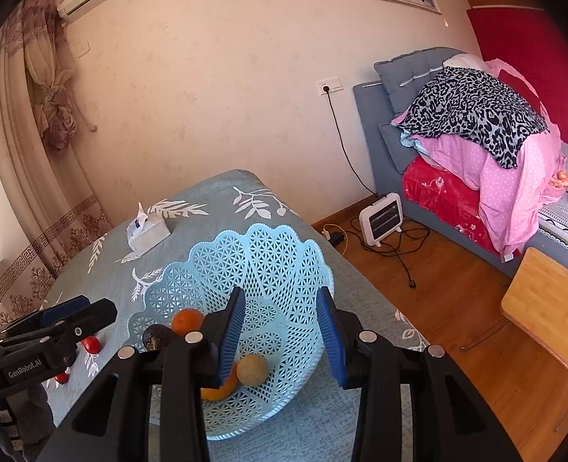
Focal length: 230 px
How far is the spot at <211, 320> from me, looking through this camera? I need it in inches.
about 3.6 inches
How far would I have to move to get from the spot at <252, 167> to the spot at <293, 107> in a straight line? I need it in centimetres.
about 43.2 centimetres
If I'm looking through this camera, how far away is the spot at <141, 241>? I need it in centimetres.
about 42.9 centimetres
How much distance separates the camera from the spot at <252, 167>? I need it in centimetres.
about 129.1 centimetres
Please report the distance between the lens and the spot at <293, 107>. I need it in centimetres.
about 122.3 centimetres
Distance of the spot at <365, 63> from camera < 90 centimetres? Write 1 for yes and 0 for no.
0
